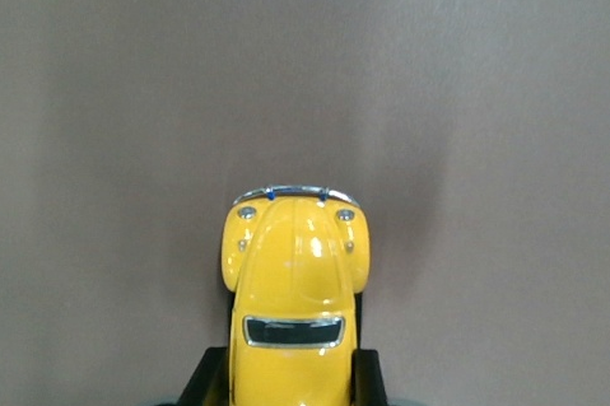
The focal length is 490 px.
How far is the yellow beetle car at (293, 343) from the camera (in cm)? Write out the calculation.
Actual size ≈ 3.8 cm
Edges: (229, 343), (357, 343)
Size in pixels = 357 − 229 = 128 px
Depth = focal length × actual size / size in pixels = 490 × 3.8 / 128 = 14.5 cm
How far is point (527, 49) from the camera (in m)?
0.169
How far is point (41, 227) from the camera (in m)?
0.173
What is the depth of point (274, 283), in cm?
14.5
